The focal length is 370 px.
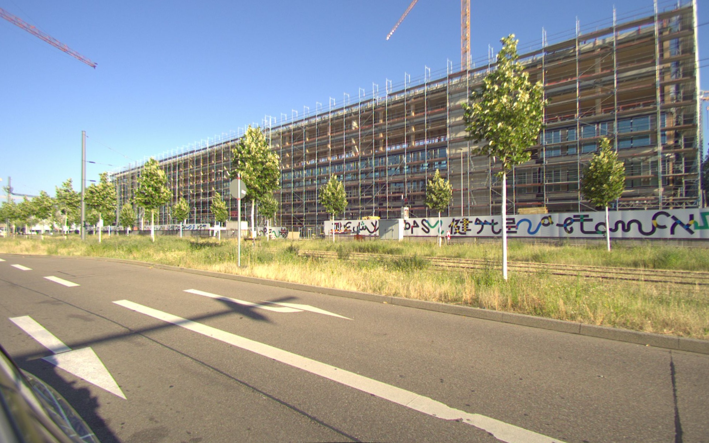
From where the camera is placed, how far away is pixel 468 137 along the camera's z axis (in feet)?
29.9

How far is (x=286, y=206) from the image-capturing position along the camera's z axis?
7171cm

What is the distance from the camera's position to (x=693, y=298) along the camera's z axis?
6379 mm

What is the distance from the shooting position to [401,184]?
5371cm

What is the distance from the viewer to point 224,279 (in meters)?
10.3

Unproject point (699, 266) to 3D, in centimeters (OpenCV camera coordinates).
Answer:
(1202, 154, 1262)

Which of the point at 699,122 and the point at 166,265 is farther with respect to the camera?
the point at 699,122

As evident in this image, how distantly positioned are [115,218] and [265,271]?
7632cm

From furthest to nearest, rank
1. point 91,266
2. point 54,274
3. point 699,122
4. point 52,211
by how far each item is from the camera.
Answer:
1. point 52,211
2. point 699,122
3. point 91,266
4. point 54,274

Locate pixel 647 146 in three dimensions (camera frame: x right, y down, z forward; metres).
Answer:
(26.84, -6.44, 33.16)

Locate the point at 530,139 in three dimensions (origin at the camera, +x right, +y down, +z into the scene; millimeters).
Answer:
(4064, -1767, 8267)

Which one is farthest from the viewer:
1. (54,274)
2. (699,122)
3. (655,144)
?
(655,144)

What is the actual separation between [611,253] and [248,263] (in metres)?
16.4

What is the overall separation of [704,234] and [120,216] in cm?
7563

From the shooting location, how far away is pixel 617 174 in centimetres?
1905

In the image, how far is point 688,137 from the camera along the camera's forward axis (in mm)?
35990

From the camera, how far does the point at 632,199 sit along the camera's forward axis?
3381 cm

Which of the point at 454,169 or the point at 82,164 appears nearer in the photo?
the point at 82,164

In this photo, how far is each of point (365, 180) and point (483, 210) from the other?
18.8m

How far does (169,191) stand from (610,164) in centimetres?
2454

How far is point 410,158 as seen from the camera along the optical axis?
51212 millimetres

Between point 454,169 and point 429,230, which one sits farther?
point 454,169

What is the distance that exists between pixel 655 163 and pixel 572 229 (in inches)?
449
